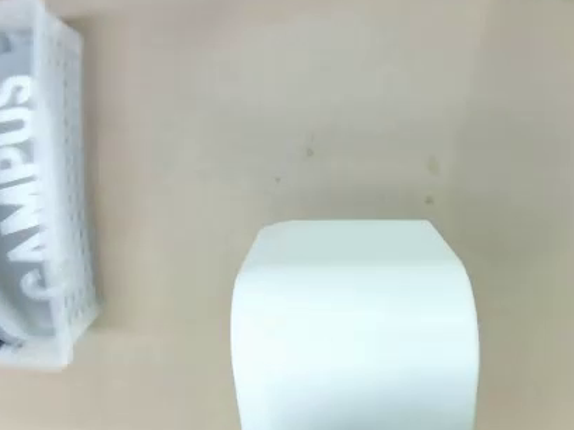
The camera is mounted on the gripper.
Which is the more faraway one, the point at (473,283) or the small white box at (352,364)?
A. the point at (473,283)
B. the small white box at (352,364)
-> A. the point at (473,283)
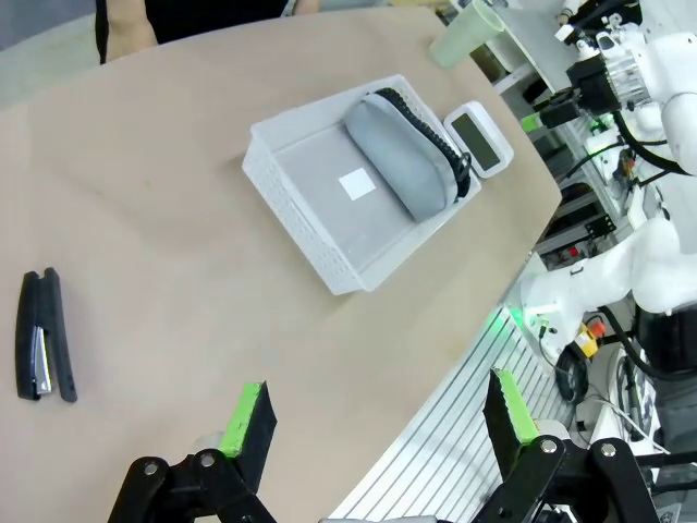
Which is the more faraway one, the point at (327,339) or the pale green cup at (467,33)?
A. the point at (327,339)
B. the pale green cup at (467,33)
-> B. the pale green cup at (467,33)
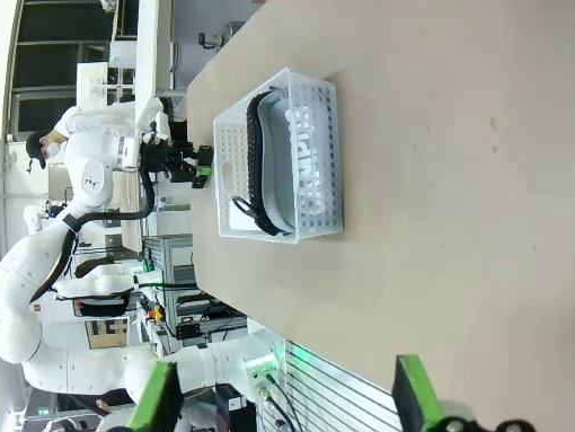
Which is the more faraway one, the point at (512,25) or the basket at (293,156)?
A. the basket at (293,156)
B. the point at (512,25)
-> A. the basket at (293,156)
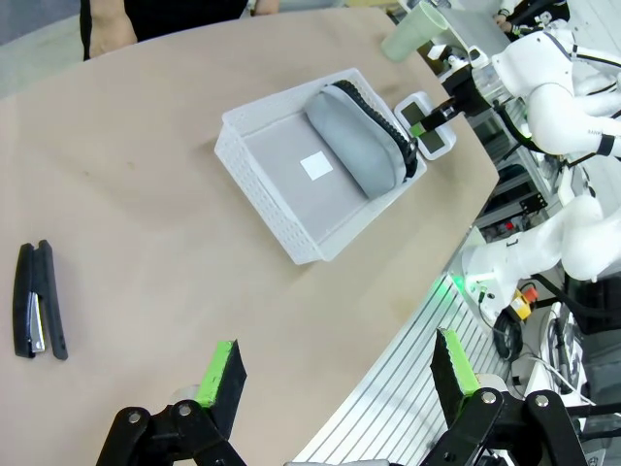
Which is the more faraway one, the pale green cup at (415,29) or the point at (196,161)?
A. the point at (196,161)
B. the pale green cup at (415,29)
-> B. the pale green cup at (415,29)
